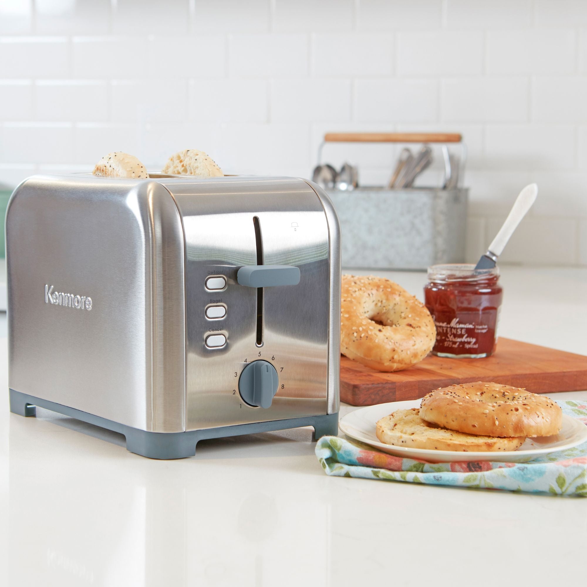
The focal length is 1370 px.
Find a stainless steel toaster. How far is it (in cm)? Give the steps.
Pixel: (175, 305)
Edges: (8, 286), (339, 324)
Size in the image = √((339 − 8)² + (324 − 286)²) = 333 px
Physical size ≈ 25.6 cm
Distance from the camera = focal length × physical size ÷ size in the image = 1370 × 25.6 ÷ 333 = 105.3 cm
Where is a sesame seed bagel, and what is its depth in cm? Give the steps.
Pixel: (436, 435)
Edges: (377, 426), (518, 447)
Size in the image = √((518 − 377)² + (447 − 426)²) = 143 px
Physical size ≈ 10.6 cm
Distance from the camera = focal length × physical size ÷ size in the image = 1370 × 10.6 ÷ 143 = 101.6 cm
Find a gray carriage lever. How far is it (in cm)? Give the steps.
Pixel: (267, 275)
Edges: (236, 276), (299, 274)
Size in the image = √((299 − 236)² + (276 − 274)²) = 63 px
Physical size ≈ 4.8 cm
Distance from the camera = focal length × physical size ÷ size in the image = 1370 × 4.8 ÷ 63 = 104.4 cm
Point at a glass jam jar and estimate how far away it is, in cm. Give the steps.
Pixel: (463, 309)
Edges: (459, 264), (469, 357)
Size in the image = √((469 − 459)² + (357 − 264)²) = 94 px
Physical size ≈ 9.4 cm
Distance from the camera = focal length × physical size ÷ size in the image = 1370 × 9.4 ÷ 94 = 137.0 cm
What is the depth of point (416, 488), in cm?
99.5
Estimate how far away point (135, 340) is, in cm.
102.8
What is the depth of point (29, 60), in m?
2.587
